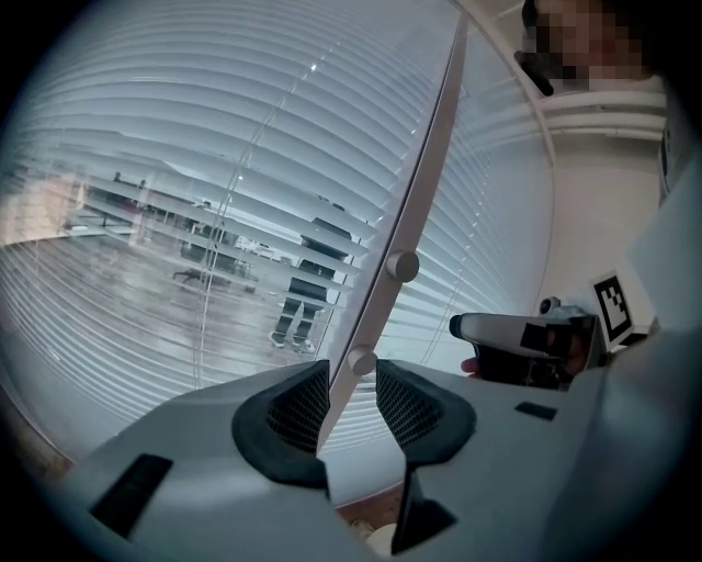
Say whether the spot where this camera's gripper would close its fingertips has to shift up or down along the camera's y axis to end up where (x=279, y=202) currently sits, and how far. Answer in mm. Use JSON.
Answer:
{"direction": "up", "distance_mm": 121}

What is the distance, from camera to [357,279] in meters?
0.173

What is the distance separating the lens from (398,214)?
0.520 ft

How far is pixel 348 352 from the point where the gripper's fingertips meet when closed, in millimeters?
63

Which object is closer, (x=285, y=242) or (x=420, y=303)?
(x=285, y=242)

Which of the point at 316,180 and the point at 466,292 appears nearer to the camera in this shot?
the point at 316,180

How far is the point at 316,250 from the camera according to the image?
15.5cm

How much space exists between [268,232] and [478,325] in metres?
0.197

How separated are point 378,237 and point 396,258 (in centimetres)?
3.0

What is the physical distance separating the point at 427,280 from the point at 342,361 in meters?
0.164

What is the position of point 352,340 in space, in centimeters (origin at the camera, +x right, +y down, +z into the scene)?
(0.2, 6.3, 16.6)

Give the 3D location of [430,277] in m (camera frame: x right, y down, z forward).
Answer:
(0.119, -0.005, 0.236)

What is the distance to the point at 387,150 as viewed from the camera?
0.151m

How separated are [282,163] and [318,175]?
3.4 centimetres

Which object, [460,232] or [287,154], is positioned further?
[460,232]

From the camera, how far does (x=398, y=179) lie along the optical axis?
0.163 metres

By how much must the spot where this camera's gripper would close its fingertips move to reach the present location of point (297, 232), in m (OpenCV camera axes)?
(-0.056, -0.097, 0.033)

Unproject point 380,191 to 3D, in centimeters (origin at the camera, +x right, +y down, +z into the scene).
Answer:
(3.1, -9.4, 16.3)

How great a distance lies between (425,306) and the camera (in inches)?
9.71

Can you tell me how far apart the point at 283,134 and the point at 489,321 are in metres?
0.234

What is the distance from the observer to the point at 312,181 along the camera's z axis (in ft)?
0.442

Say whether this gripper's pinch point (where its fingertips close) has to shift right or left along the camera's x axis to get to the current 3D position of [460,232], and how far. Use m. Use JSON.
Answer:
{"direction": "right", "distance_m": 0.173}

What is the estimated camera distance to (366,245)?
17.3cm

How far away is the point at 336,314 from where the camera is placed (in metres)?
0.174

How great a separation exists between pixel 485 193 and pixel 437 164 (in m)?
0.191
